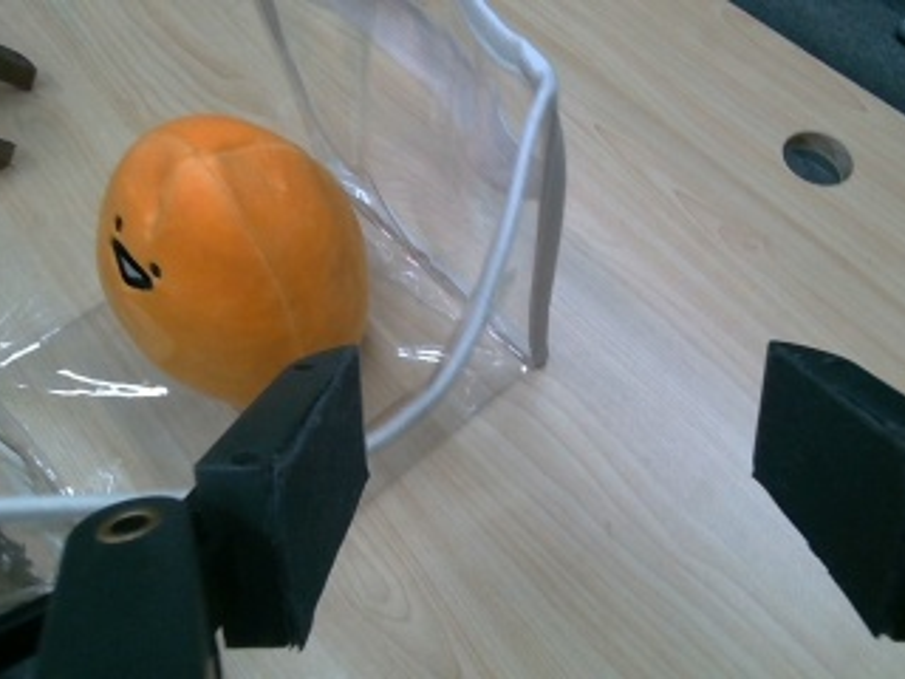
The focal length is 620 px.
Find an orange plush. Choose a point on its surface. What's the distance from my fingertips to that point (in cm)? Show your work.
Where the fingertips would meet: pixel (556, 375), depth ≈ 11.2 cm
Orange plush: pixel (233, 264), depth ≈ 23.5 cm
Ahead = object depth − fingertip depth = 23.5 − 11.2 = 12.3 cm
Right of the fingertips ≈ -11.4 cm
Down from the fingertips ≈ -3.5 cm
Total distance = √(ahead² + right² + down²) = √(12.3² + (-11.4)² + (-3.5)²) = 17.1 cm
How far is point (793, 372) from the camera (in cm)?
9.1
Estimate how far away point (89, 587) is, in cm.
5.6
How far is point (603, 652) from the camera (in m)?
0.290
